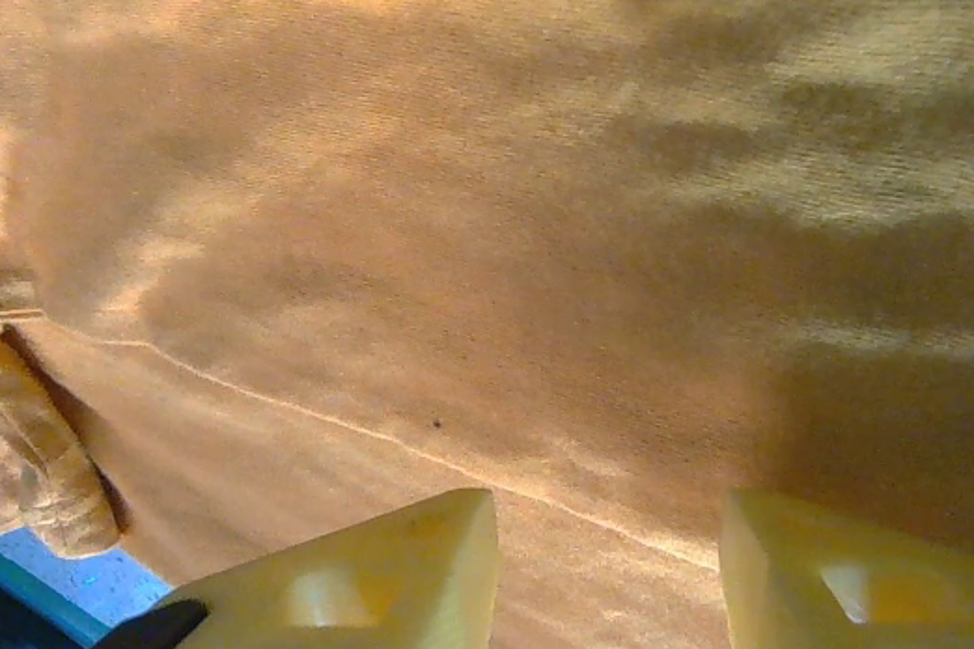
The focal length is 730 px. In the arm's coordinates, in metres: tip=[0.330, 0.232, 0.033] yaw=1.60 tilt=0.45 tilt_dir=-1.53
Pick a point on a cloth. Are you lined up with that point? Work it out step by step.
Cloth: pixel (612, 161)
Spot straight below the gripper: (651, 448)
Gap right in the image ≈ -0.007 m
Gap up in the image ≈ 0.041 m
Image right, in the arm's axes = (cos(yaw), sin(yaw)) = (cos(1.60), sin(1.60)) = (-0.029, 1.000)
Image up, in the arm's axes = (-sin(yaw), cos(yaw)) = (-1.000, -0.029)
Move = gap right * image right + gap up * image up = -0.007 * (-0.029, 1.000) + 0.041 * (-1.000, -0.029) = (-0.041, -0.008) m
New position = tip + move = (0.330, 0.232) + (-0.041, -0.008) = (0.289, 0.224) m
Distance to move = sqrt((-0.041)^2 + (-0.008)^2) = 0.042 m
Lined up (within 0.02 m)? 0.042 >= 0.02, so no
